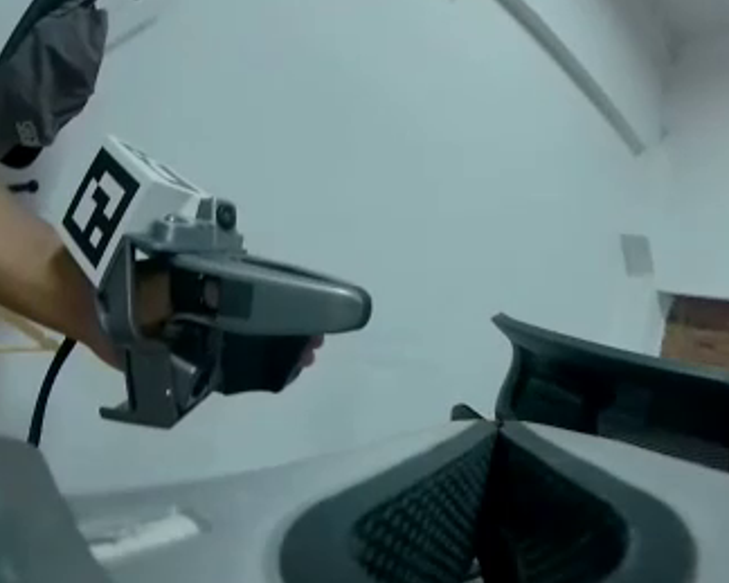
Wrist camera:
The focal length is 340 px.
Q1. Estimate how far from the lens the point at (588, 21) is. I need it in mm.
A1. Approximately 1013 millimetres

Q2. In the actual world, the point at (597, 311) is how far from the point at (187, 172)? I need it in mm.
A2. Approximately 1654 millimetres

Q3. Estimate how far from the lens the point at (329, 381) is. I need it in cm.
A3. Approximately 95.3 centimetres

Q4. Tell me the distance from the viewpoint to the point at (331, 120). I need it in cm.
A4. Approximately 85.6 centimetres

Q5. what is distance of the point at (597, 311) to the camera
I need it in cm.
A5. Approximately 136.6 centimetres

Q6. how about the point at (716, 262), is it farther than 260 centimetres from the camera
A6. No

